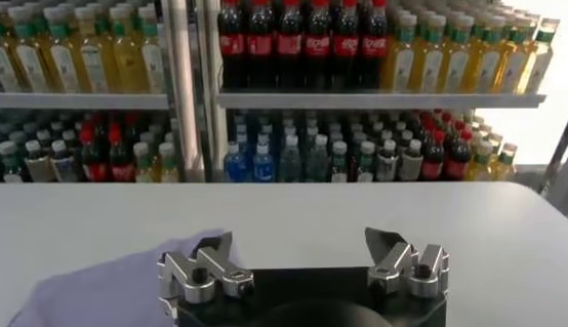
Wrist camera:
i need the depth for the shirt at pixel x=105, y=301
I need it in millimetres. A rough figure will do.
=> Depth: 248 mm.
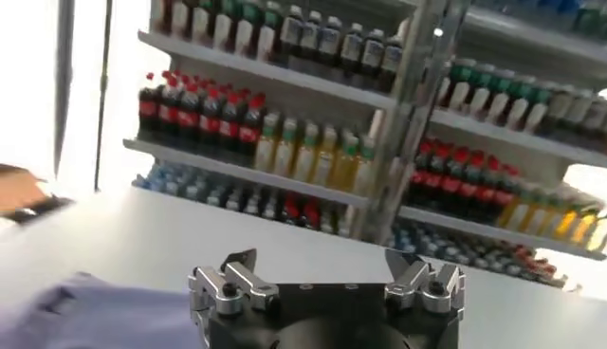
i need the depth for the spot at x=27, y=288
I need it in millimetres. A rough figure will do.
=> Depth: 313 mm.
